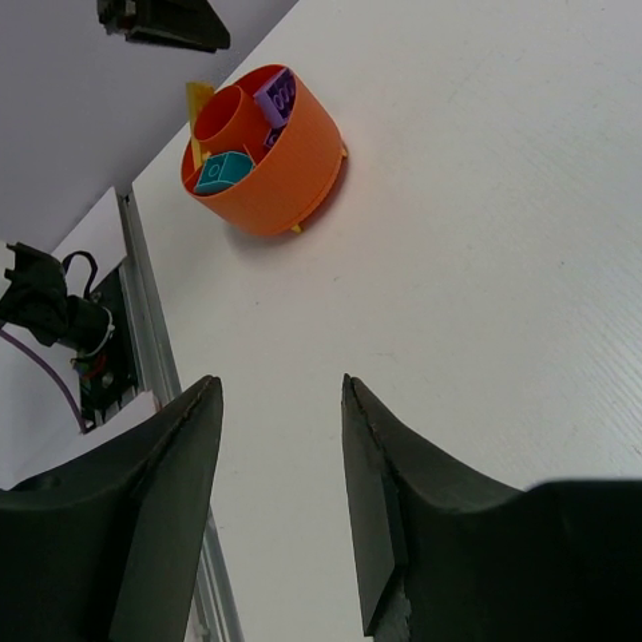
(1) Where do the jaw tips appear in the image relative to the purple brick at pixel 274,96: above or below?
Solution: below
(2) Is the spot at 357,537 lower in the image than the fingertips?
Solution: yes
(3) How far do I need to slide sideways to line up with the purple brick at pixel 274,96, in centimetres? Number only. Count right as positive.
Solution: -2.1
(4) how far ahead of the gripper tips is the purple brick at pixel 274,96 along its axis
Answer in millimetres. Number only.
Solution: 357
